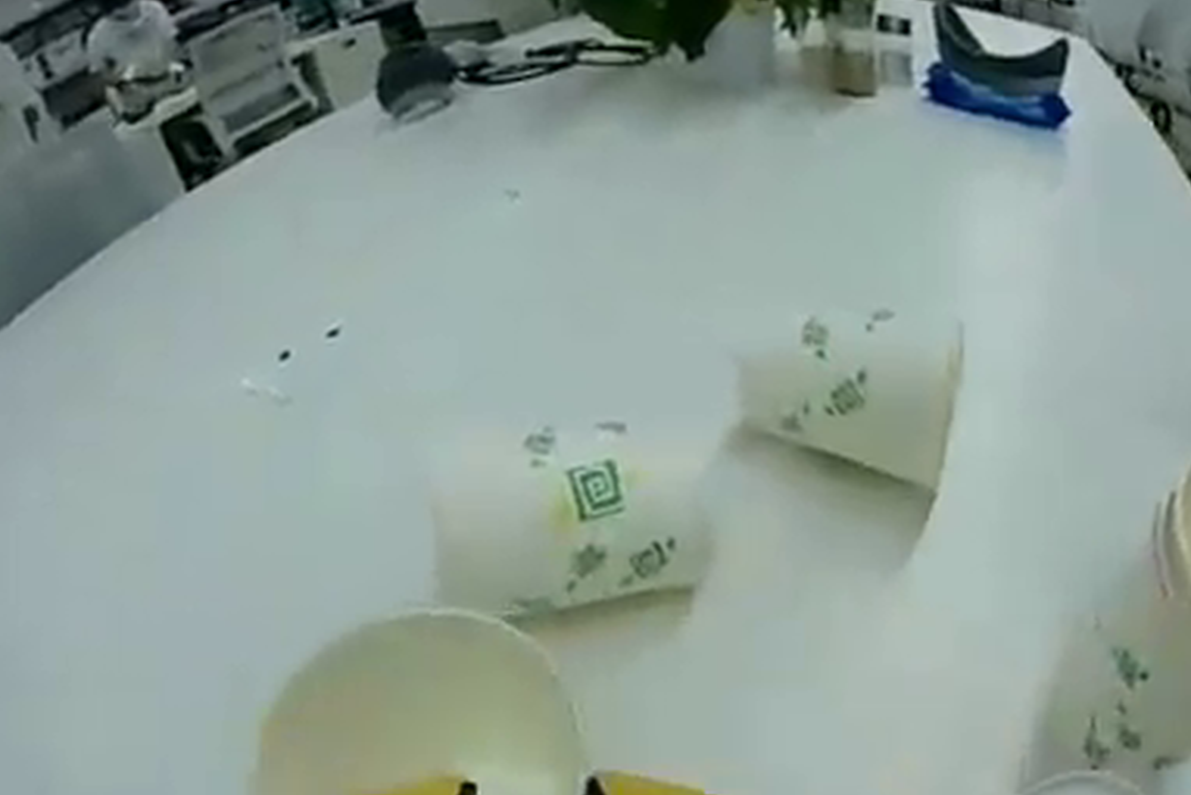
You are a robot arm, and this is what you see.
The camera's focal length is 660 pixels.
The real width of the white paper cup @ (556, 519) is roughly 5.5 cm.
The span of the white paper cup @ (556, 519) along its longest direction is 8.3 cm.
